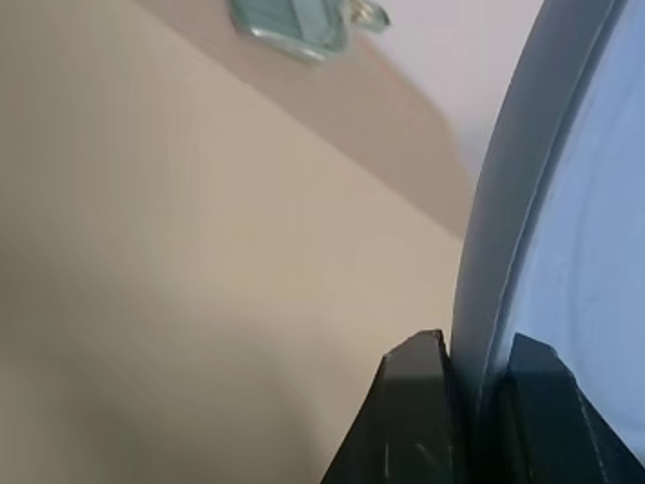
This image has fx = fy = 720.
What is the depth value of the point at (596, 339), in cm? Close to 12.1 cm.
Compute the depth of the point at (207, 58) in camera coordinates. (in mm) Roughly 449 mm.
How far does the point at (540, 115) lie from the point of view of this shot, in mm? Depth: 69 mm.
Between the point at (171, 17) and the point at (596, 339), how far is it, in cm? Close to 36.9 cm.
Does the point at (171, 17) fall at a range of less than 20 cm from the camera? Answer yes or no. no
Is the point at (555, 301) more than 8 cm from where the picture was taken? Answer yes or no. yes
